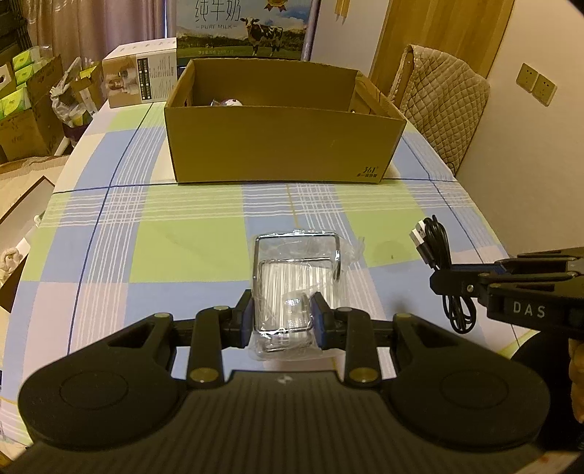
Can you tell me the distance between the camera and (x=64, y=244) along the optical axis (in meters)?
0.29

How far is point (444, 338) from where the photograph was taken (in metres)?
0.07

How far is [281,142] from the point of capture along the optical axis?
35.8 cm

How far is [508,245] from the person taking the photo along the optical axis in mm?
766

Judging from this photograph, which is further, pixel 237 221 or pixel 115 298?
pixel 237 221

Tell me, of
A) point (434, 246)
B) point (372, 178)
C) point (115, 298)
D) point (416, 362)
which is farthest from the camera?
point (372, 178)

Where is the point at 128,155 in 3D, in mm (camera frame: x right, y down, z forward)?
(-282, -137, 420)

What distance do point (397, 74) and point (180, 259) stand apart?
82.9 cm

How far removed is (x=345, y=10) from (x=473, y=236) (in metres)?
0.99

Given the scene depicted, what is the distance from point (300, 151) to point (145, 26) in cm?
151.2

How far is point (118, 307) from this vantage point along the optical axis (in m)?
0.26

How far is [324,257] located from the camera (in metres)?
0.17

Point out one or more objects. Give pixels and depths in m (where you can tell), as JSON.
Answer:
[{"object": "clear plastic bag", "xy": [292, 292]}, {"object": "open cardboard box", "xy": [284, 145], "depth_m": 0.361}, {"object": "quilted chair", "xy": [444, 94], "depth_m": 0.730}, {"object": "worktop", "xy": [183, 248], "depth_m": 0.325}]

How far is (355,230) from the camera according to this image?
0.38 meters

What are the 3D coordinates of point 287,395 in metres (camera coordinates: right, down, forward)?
(0.001, 0.037, 0.054)

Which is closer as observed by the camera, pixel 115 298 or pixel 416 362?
pixel 416 362

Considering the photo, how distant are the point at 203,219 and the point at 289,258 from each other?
0.22m

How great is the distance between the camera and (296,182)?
0.43 metres
